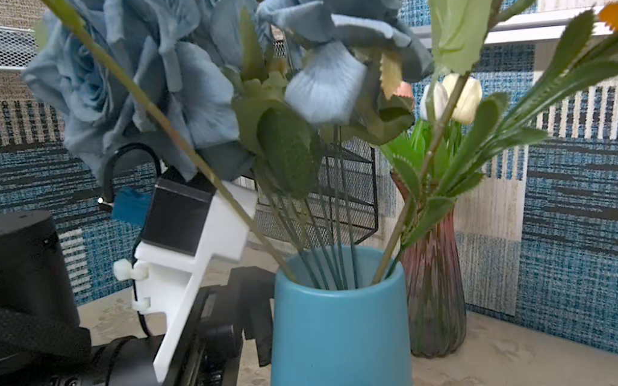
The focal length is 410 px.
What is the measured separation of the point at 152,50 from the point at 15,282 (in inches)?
4.59

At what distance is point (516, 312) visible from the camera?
1.889 feet

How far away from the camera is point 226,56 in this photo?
196 mm

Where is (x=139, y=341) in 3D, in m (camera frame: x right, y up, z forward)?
(-0.087, -0.074, 0.229)

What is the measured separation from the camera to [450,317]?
47.8 centimetres

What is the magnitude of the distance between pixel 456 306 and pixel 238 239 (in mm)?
371

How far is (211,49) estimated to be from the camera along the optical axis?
0.198 metres

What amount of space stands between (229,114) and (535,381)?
450 millimetres

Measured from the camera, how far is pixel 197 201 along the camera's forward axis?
191 mm

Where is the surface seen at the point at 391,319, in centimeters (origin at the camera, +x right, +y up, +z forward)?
(4.4, -6.2, 20.9)

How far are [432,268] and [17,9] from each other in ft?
2.298

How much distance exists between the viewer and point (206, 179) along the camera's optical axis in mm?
193

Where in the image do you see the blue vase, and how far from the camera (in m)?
(344,330), 0.197 m

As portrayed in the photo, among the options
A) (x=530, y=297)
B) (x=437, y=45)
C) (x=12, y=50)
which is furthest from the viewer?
(x=12, y=50)

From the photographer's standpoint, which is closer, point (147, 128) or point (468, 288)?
point (147, 128)

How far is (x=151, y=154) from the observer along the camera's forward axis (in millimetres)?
198

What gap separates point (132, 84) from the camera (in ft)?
0.546

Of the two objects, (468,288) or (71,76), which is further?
(468,288)
